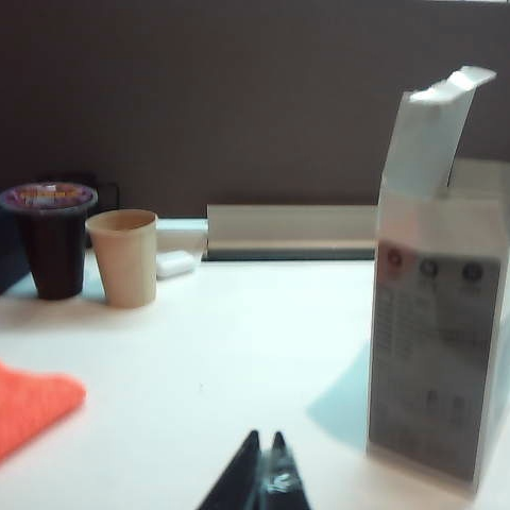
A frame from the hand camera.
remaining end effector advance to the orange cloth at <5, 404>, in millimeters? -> Depth-wise, along the approach, the orange cloth at <5, 404> lies in front of the fingers by 203 millimeters.
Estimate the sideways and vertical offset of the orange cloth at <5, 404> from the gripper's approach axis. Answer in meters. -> The in-plane displacement from the gripper axis to the orange cloth at <5, 404> amounts to 0.228 meters to the left and 0.200 meters down.
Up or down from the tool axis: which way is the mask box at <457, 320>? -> In the gripper's frame, the vertical direction toward the mask box at <457, 320> is down.
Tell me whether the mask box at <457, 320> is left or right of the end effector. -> With respect to the fingers, the mask box at <457, 320> is located on the right.
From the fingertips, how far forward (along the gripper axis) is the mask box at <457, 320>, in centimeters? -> The approach depth from the fingertips to the mask box at <457, 320> is about 16.0 centimeters.
